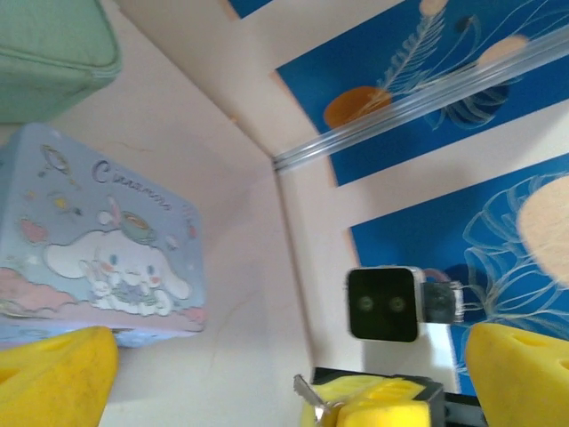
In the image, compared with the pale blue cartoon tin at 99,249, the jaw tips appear lower.
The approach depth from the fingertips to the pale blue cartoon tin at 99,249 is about 5.2 in.
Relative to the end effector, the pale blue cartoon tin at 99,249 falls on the left.
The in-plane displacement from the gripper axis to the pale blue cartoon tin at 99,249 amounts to 5.1 in left and 2.1 in down.
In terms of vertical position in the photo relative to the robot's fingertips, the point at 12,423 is further down.
